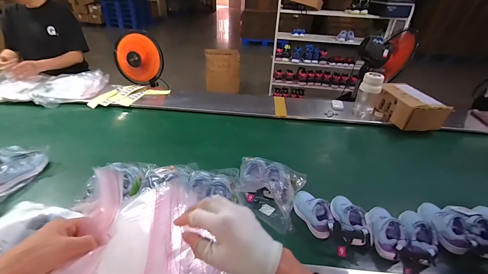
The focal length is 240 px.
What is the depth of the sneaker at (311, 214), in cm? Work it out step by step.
Opposite edges: (297, 193), (330, 234)
Actual span across the view ~ 15.5 cm
Apparent span = sqrt((330 - 297)**2 + (234 - 193)**2) = 53 px
Distance = focal length * actual span / apparent span = 240 * 15.5 / 53 = 70.2 cm
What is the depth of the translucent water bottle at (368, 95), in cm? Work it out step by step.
Opposite edges: (376, 72), (359, 117)
Actual span across the view ~ 25.1 cm
Apparent span = sqrt((376 - 359)**2 + (117 - 72)**2) = 48 px
Distance = focal length * actual span / apparent span = 240 * 25.1 / 48 = 125.5 cm
